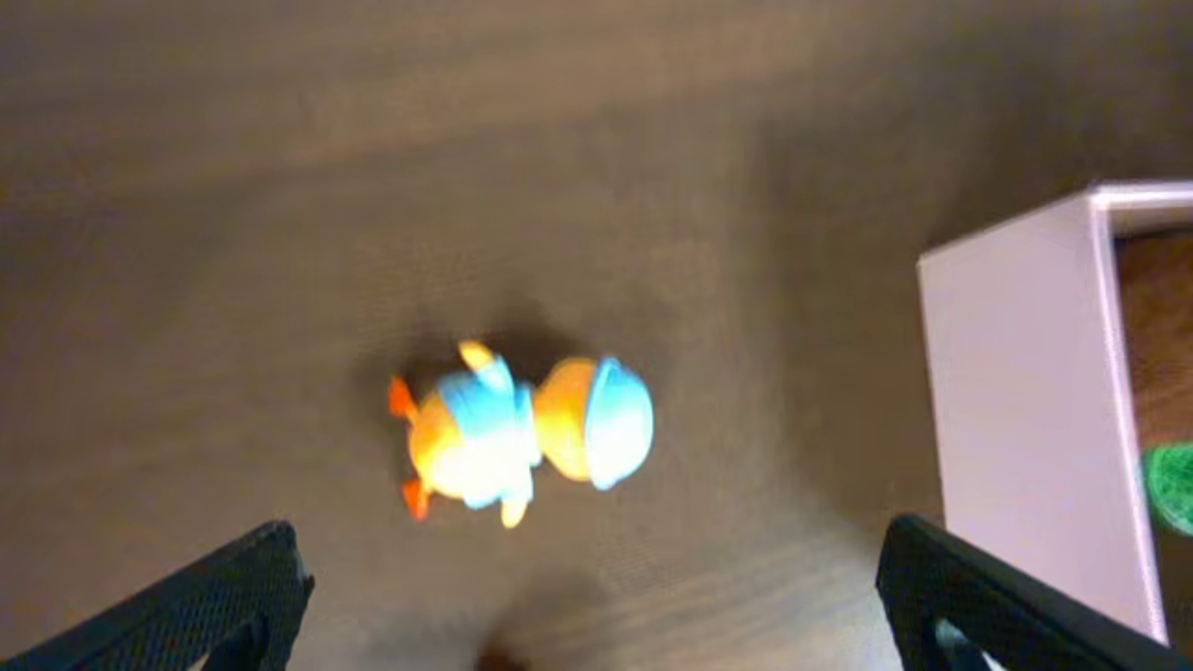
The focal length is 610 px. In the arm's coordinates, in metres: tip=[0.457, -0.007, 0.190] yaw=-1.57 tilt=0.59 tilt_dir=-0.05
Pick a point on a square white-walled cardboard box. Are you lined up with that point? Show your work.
Square white-walled cardboard box: at (1046, 502)
Where the gripper would land: (581, 469)
Gap right in the picture ≈ 0.177 m
Gap up in the picture ≈ -0.009 m
Picture right, in the arm's axes = (cos(yaw), sin(yaw)) = (cos(-1.57), sin(-1.57)) = (0.001, -1.000)
Picture up, in the arm's axes = (-sin(yaw), cos(yaw)) = (1.000, 0.001)
Move = gap right × picture right + gap up × picture up = 0.177 × (0.001, -1.000) + (-0.009) × (1.000, 0.001) = (-0.009, -0.177) m
New position = tip + move = (0.457, -0.007) + (-0.009, -0.177) = (0.448, -0.184) m
Distance to move = √((-0.009)² + (-0.177)²) = 0.177 m
Lined up (within 0.02 m)? 0.177 ≥ 0.02, so no
